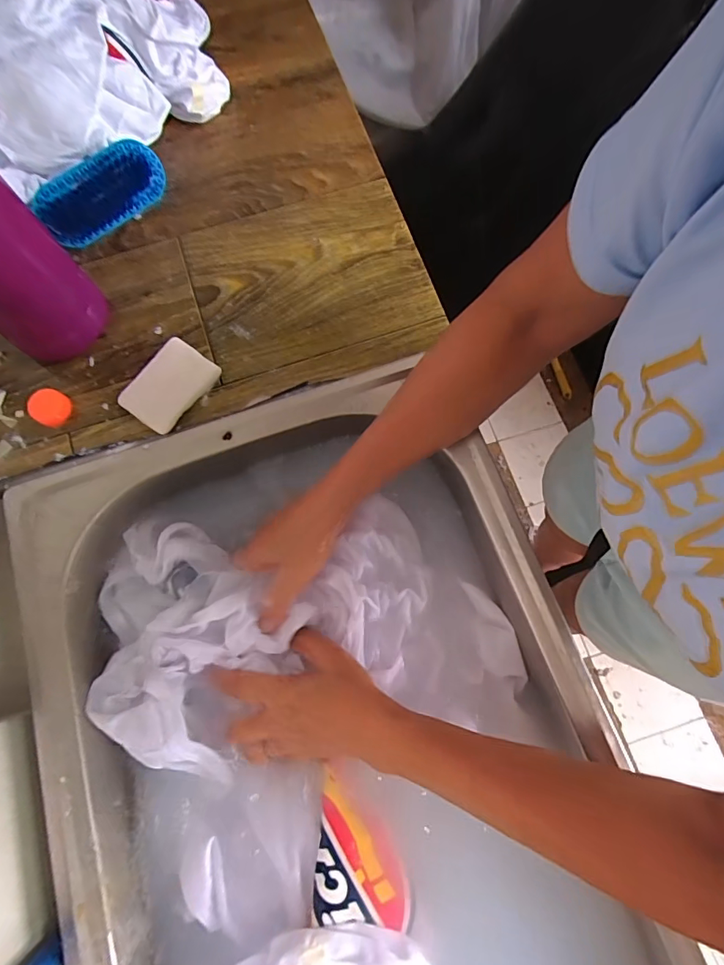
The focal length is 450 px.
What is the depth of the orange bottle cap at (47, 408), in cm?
39.4
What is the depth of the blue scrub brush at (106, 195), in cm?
44.0
